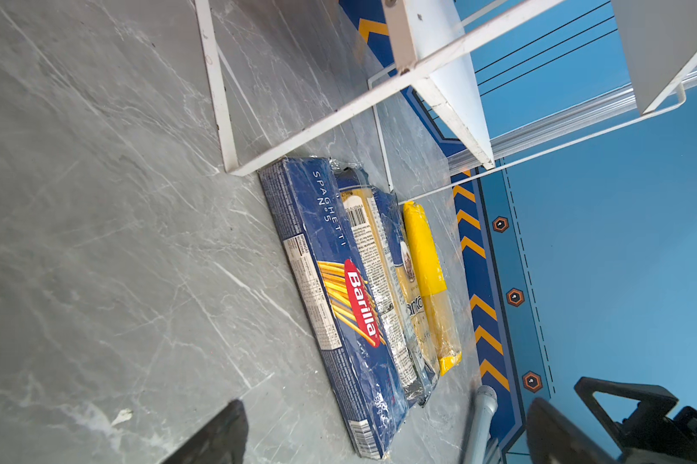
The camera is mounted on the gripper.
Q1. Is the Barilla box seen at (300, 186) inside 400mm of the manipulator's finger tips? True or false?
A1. True

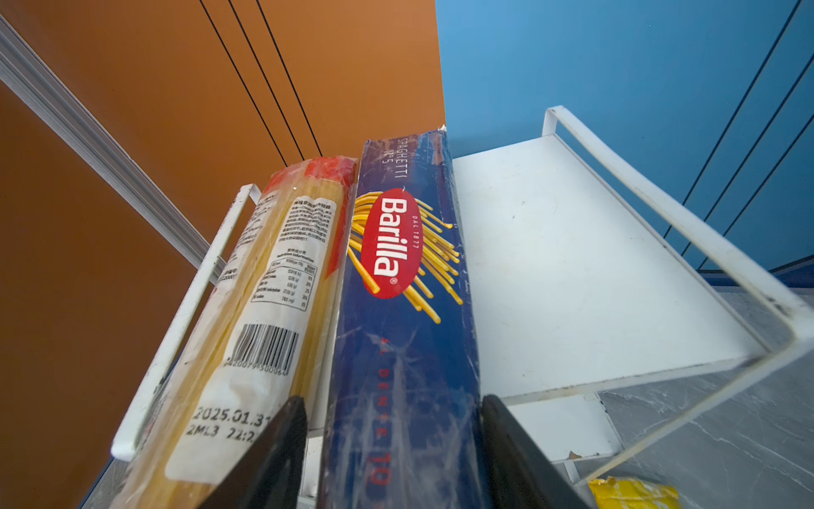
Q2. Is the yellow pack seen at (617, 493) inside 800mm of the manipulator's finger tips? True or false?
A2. True

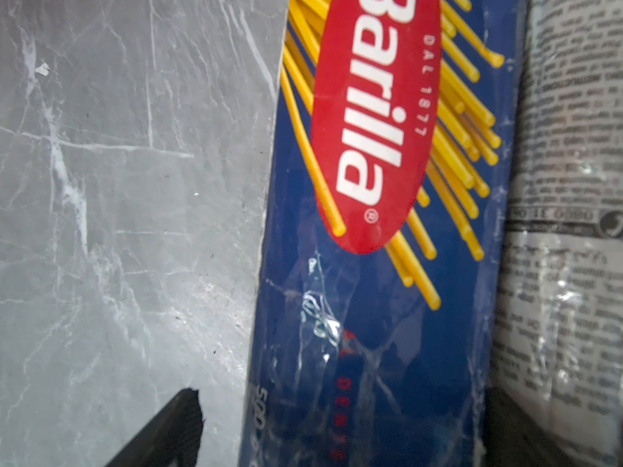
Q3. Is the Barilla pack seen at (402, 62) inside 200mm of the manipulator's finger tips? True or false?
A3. True

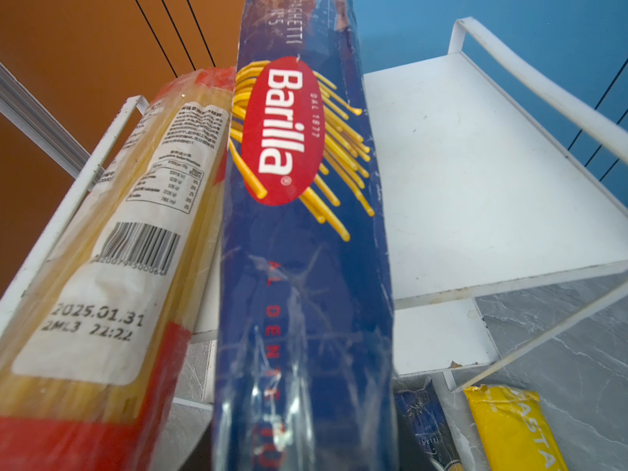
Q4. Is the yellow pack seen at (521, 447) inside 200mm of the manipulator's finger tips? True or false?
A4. False

